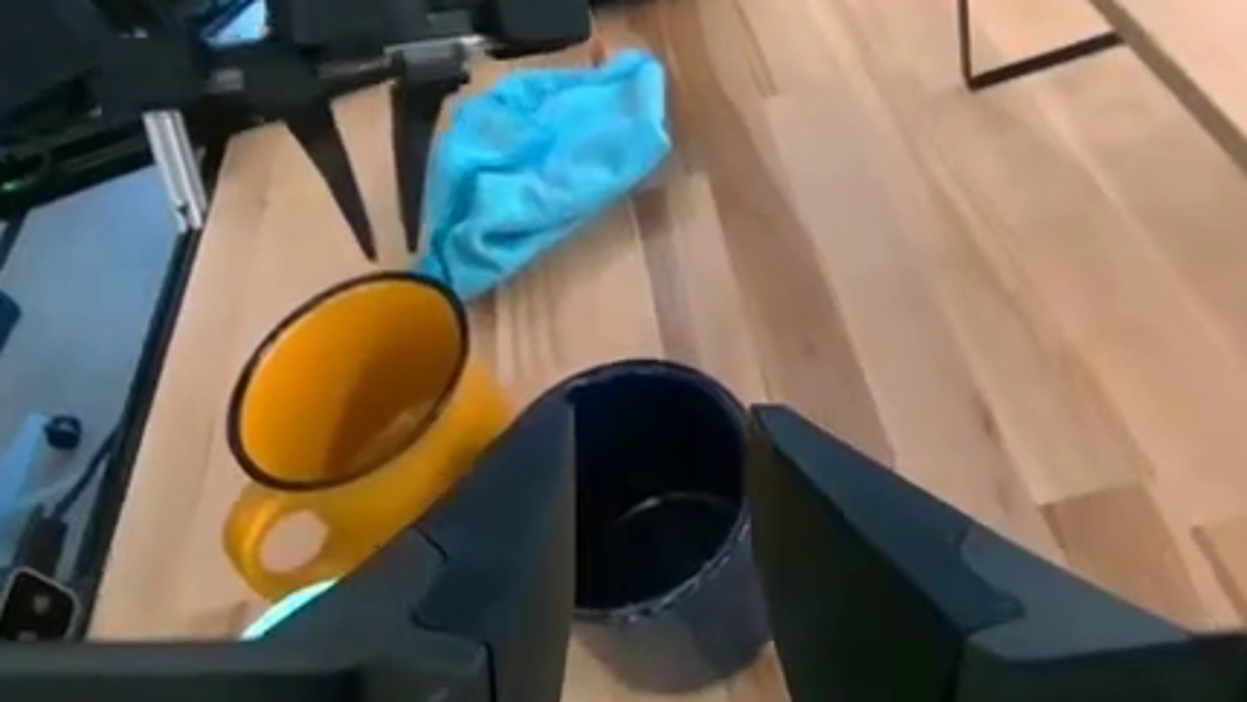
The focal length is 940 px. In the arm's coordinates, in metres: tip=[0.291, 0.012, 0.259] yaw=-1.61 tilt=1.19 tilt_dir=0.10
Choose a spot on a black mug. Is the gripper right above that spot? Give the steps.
Black mug: pixel (677, 654)
Going straight down, the gripper lands: below the picture
Error right in the picture ≈ -0.055 m
Error up in the picture ≈ 0.082 m
Picture right, in the arm's axes = (cos(yaw), sin(yaw)) = (cos(-1.61), sin(-1.61)) = (-0.039, -0.999)
Picture up, in the arm's axes = (-sin(yaw), cos(yaw)) = (0.999, -0.039)
Move = error right × picture right + error up × picture up = -0.055 × (-0.039, -0.999) + 0.082 × (0.999, -0.039) = (0.084, 0.052) m
New position = tip + move = (0.291, 0.012) + (0.084, 0.052) = (0.375, 0.064) m
Distance to move = √(0.084² + 0.052²) = 0.099 m
Lined up (within 0.02 m)? 0.099 ≥ 0.02, so no
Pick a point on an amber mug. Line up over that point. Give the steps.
Amber mug: pixel (369, 407)
Going straight down, the gripper lands: below the picture
Error right in the picture ≈ -0.190 m
Error up in the picture ≈ 0.214 m
Picture right, in the arm's axes = (cos(yaw), sin(yaw)) = (cos(-1.61), sin(-1.61)) = (-0.039, -0.999)
Picture up, in the arm's axes = (-sin(yaw), cos(yaw)) = (0.999, -0.039)
Move = error right × picture right + error up × picture up = -0.190 × (-0.039, -0.999) + 0.214 × (0.999, -0.039) = (0.221, 0.181) m
New position = tip + move = (0.291, 0.012) + (0.221, 0.181) = (0.512, 0.193) m
Distance to move = √(0.221² + 0.181²) = 0.286 m
Lined up already (within 0.02 m)? 0.286 ≥ 0.02, so no
